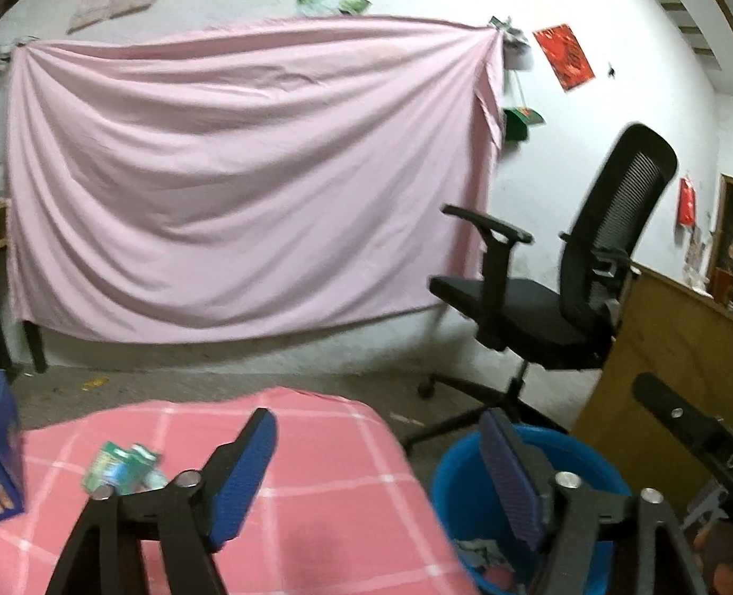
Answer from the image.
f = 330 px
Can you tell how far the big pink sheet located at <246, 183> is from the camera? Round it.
It's 0.86 metres away.
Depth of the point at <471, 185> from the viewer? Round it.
1.07 metres, roughly.
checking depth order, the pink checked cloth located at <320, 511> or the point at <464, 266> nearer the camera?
The pink checked cloth located at <320, 511> is closer.
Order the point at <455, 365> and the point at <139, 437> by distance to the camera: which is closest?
Going with the point at <139, 437>.
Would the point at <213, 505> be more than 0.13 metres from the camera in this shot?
no
